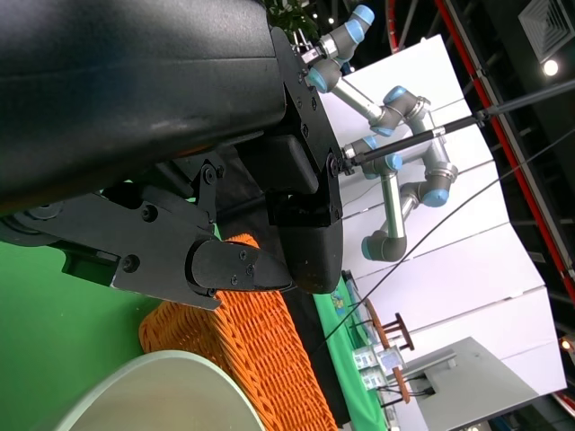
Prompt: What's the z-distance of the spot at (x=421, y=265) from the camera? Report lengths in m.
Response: approximately 2.01 meters

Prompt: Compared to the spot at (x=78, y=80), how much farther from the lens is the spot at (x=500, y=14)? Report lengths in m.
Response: approximately 3.03 meters

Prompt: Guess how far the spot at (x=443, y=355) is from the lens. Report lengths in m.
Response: approximately 1.44 meters

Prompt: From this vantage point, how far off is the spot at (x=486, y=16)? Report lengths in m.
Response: approximately 3.46 meters

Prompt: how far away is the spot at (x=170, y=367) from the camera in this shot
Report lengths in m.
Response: approximately 0.17 meters

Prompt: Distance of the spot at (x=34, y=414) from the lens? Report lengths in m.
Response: approximately 0.18 meters

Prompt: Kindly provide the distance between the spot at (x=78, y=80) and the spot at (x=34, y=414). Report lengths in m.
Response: approximately 0.21 meters

